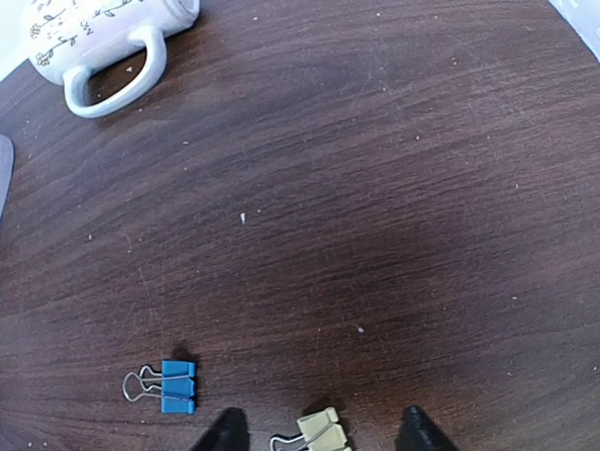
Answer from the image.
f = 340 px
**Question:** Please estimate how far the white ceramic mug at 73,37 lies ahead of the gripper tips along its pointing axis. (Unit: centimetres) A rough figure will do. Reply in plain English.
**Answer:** Along the gripper's pointing direction, the white ceramic mug at 73,37 lies ahead of the fingertips by 14 cm.

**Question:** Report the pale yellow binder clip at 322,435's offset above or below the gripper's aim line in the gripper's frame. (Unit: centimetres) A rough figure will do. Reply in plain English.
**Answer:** In the end effector's frame, the vertical correction needed to align with the pale yellow binder clip at 322,435 is 4 cm down.

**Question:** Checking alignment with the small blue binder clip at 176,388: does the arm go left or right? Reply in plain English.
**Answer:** The lateral correction needed for the small blue binder clip at 176,388 is to the left.

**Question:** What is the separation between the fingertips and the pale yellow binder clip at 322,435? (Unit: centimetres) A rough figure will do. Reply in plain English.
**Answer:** The pale yellow binder clip at 322,435 is located 5 cm from the end effector's fingertips.

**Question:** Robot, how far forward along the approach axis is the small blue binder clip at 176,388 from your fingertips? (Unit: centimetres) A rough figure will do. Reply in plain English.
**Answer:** Along the gripper's pointing direction, the small blue binder clip at 176,388 lies ahead of the fingertips by 4 cm.

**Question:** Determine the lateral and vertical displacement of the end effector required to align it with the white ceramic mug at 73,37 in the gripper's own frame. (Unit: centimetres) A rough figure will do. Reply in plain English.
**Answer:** To line the gripper up with the white ceramic mug at 73,37 in its own frame, it should move 17 cm left and 15 cm up.

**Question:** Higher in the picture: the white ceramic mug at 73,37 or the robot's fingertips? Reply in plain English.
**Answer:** In the picture, the white ceramic mug at 73,37 appears higher than the robot's fingertips.

